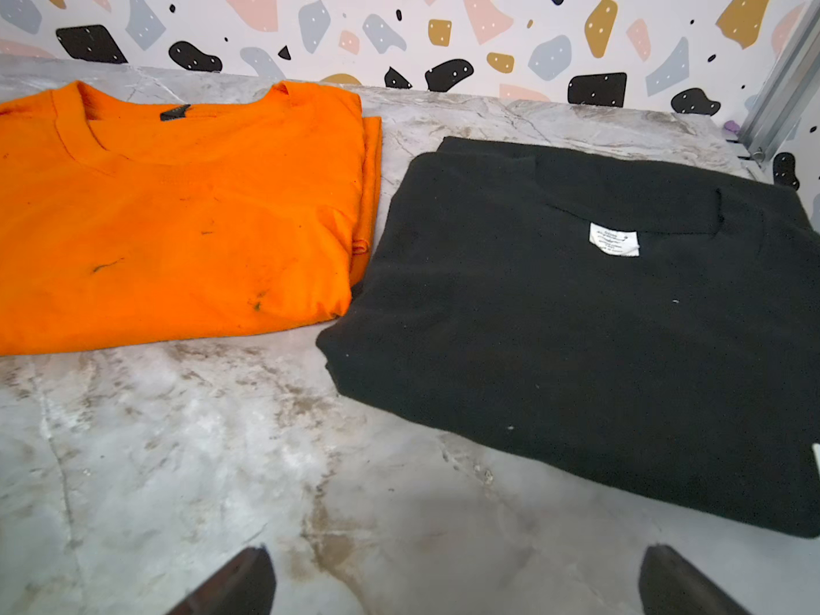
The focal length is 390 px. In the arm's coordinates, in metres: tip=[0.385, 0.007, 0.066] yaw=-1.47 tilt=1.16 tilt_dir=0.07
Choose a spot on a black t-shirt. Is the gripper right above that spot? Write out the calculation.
Black t-shirt: at (603, 314)
Going straight down, the gripper lands at: (453, 603)
Offset right in the picture ≈ 0.073 m
Offset up in the picture ≈ 0.114 m
Picture right, in the arm's axes = (cos(yaw), sin(yaw)) = (cos(-1.47), sin(-1.47)) = (0.101, -0.995)
Picture up, in the arm's axes = (-sin(yaw), cos(yaw)) = (0.995, 0.101)
Move = offset right × picture right + offset up × picture up = 0.073 × (0.101, -0.995) + 0.114 × (0.995, 0.101) = (0.121, -0.061) m
Goal = tip + move = (0.385, 0.007) + (0.121, -0.061) = (0.506, -0.054) m
Length of the move = √(0.121² + (-0.061)²) = 0.136 m
Lined up (within 0.02 m)? 0.136 ≥ 0.02, so no
